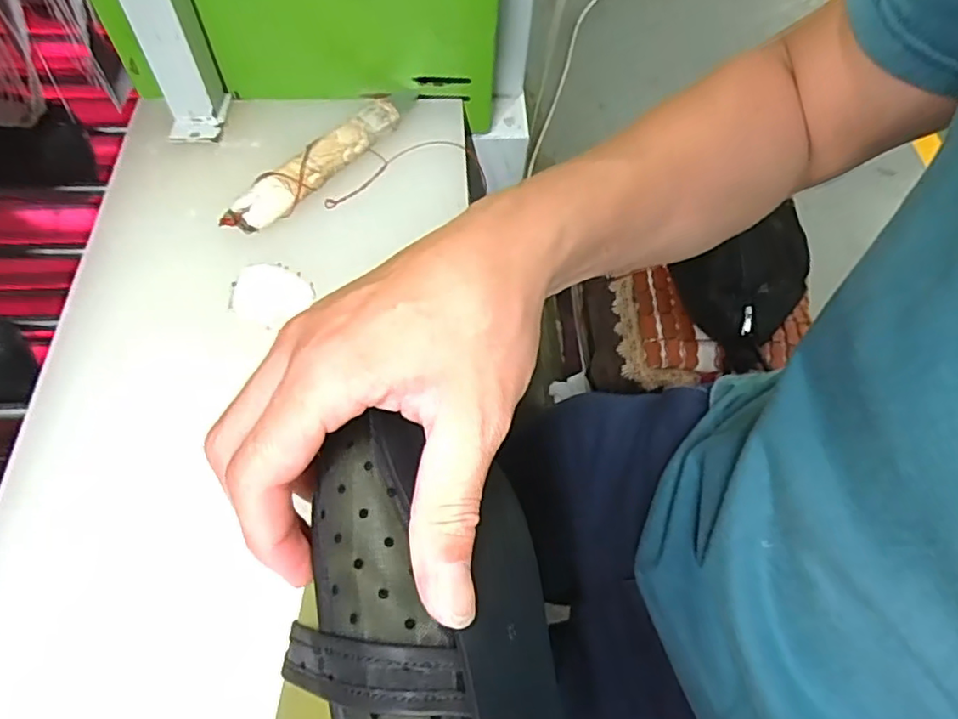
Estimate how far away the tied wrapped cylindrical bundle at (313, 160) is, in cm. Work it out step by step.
Edges: (234, 227), (391, 99)
True size ≈ 13.6 cm
Apparent size = sqrt((391 - 234)^2 + (227 - 99)^2) = 203 px
Focal length ≈ 600 px
Distance from the camera = focal length * true size / apparent size = 600 * 13.6 / 203 = 40.2 cm
